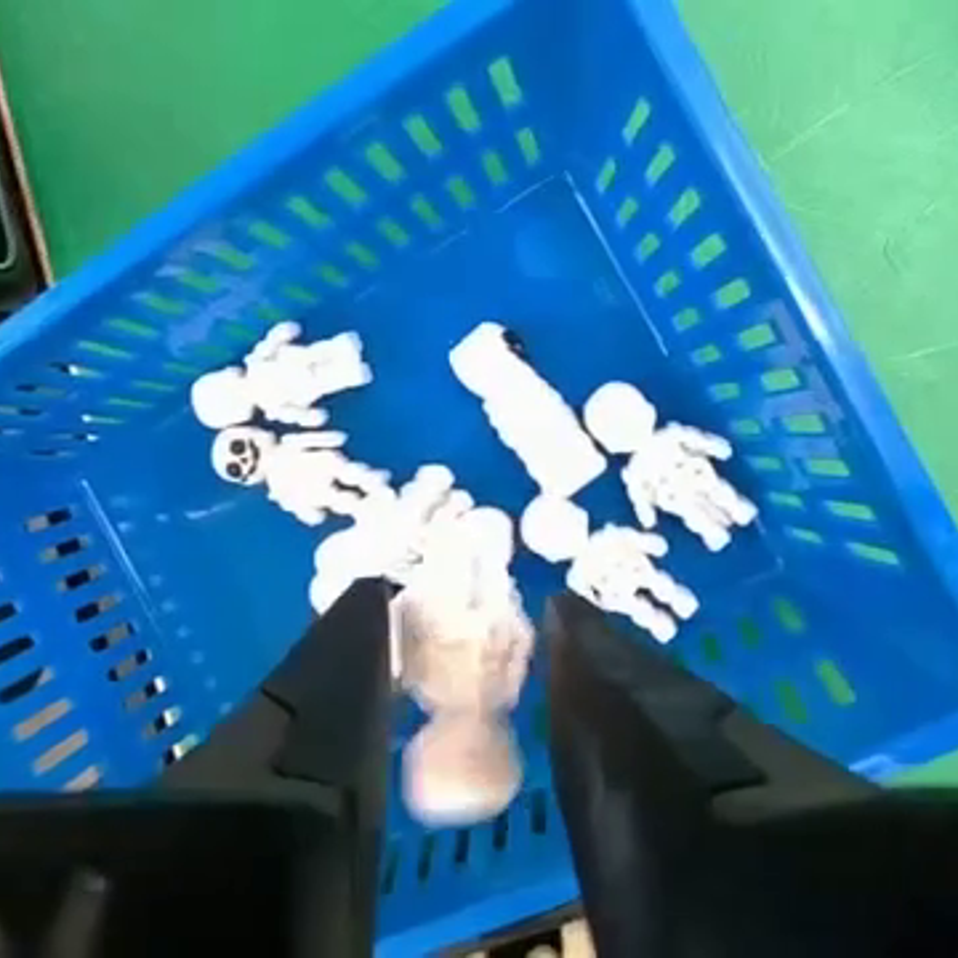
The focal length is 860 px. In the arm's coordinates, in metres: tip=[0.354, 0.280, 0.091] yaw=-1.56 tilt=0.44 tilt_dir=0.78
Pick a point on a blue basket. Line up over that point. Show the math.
Blue basket: at (781, 453)
Going straight down, the gripper lands at: (532, 566)
Offset right in the image ≈ 0.041 m
Offset up in the image ≈ 0.022 m
Image right, in the arm's axes = (cos(yaw), sin(yaw)) = (cos(-1.56), sin(-1.56)) = (0.011, -1.000)
Image up, in the arm's axes = (-sin(yaw), cos(yaw)) = (1.000, 0.011)
Move = offset right · image right + offset up · image up = 0.041 · (0.011, -1.000) + 0.022 · (1.000, 0.011) = (0.022, -0.041) m
Target = tip + move = (0.354, 0.280) + (0.022, -0.041) = (0.376, 0.239) m
Length of the move = √(0.022² + (-0.041)²) = 0.047 m
Lined up already (within 0.02 m)? 0.047 ≥ 0.02, so no
